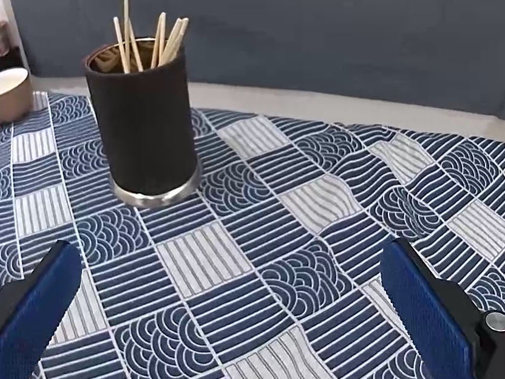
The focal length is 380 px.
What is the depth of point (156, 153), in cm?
39.4
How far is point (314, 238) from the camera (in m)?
0.371
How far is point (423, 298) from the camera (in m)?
0.082
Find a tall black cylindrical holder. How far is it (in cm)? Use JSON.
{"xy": [141, 109], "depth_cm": 35.9}
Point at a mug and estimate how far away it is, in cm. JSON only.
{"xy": [6, 92], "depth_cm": 54.4}
